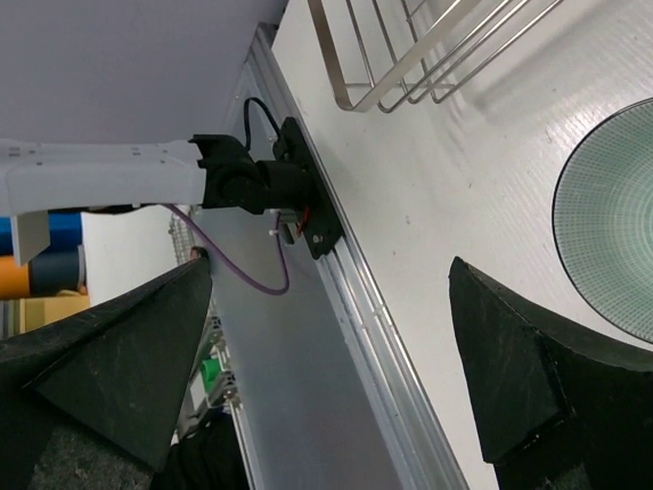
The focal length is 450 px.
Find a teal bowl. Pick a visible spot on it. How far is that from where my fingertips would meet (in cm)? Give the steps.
Where the fingertips would meet: pixel (327, 270), depth ≈ 14.9 cm
Teal bowl: pixel (627, 190), depth ≈ 22.8 cm
Forward = object depth - fingertip depth = 22.8 - 14.9 = 7.9 cm
Right of the fingertips ≈ 15.0 cm
Down from the fingertips ≈ -3.1 cm
Total distance = √(forward² + right² + down²) = √(7.9² + 15.0² + (-3.1)²) = 17.2 cm
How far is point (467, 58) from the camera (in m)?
0.372
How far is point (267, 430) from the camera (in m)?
0.753
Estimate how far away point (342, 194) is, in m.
0.539
